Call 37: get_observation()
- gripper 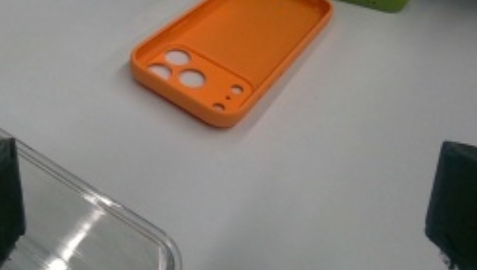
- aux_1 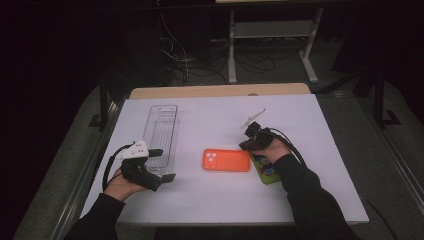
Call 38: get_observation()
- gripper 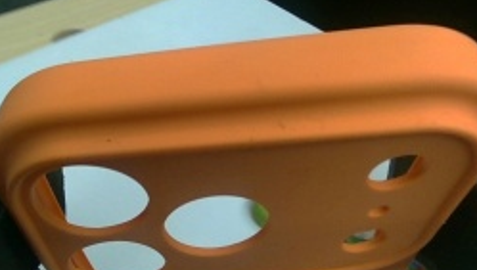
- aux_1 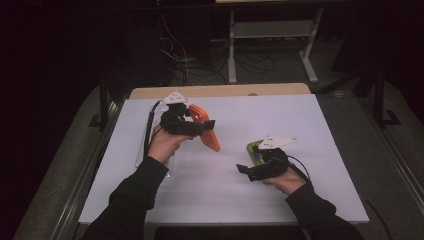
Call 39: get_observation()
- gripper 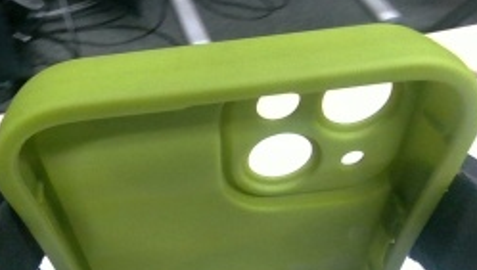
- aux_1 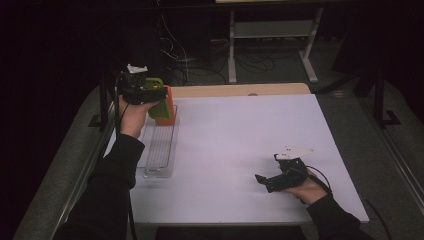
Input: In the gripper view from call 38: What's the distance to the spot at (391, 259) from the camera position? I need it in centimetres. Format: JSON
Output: {"answer_cm": 8.3}
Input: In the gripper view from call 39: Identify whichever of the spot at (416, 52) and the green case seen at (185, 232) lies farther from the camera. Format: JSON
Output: {"answer": "green case seen at (185, 232)"}
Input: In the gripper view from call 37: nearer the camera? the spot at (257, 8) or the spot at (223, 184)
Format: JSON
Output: {"answer": "spot at (223, 184)"}
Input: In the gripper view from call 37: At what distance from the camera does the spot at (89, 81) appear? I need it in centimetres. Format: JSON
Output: {"answer_cm": 23.5}
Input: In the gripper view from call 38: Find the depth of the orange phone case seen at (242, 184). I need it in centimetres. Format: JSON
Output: {"answer_cm": 6.1}
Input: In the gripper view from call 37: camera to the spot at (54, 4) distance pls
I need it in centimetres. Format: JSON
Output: {"answer_cm": 27.3}
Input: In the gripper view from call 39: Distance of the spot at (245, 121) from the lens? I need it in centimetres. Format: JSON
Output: {"answer_cm": 7.5}
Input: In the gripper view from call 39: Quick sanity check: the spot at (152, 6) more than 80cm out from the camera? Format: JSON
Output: {"answer": true}
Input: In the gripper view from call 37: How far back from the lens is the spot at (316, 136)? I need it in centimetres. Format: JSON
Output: {"answer_cm": 24.1}
